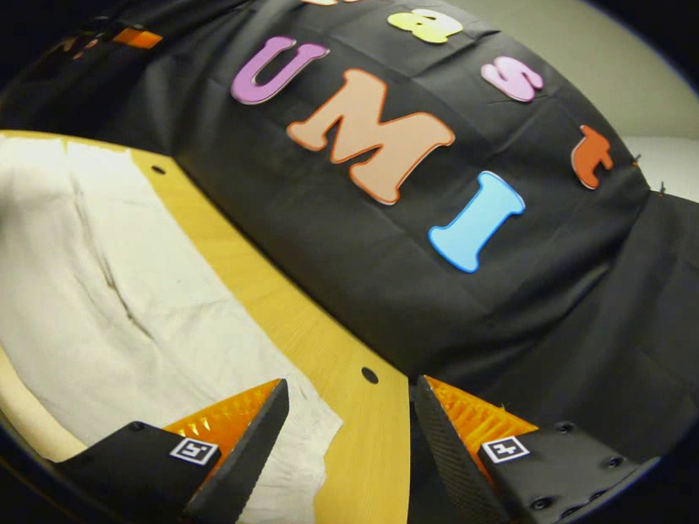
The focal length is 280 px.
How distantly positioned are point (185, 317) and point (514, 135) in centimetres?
92.1

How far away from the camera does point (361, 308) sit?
0.779 metres

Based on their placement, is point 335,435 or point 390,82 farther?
point 390,82

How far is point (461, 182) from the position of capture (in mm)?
658

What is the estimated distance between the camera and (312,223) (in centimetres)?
74.2

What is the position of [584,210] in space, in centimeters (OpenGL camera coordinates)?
(76.9, 19.6, -63.1)

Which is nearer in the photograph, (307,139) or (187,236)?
(187,236)

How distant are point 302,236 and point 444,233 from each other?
0.390 metres

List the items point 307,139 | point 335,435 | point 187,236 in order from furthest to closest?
point 307,139
point 187,236
point 335,435

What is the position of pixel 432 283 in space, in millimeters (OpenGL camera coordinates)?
(227, -67, -720)

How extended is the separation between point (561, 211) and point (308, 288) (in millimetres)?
842

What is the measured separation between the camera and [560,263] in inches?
26.65

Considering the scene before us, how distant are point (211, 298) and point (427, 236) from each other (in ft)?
1.773

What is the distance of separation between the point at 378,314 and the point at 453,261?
0.274 m

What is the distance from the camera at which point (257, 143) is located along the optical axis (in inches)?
27.56

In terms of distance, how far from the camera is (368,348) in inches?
31.55

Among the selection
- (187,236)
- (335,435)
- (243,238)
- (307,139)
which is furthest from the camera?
(243,238)

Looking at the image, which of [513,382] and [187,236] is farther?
[513,382]

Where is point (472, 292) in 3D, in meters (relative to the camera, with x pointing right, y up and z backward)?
(0.344, -0.097, -0.705)

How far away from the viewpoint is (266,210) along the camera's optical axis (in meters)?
0.759

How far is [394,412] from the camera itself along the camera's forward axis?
552mm

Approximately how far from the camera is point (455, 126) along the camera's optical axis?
0.616m

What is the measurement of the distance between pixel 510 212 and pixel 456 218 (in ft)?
0.552
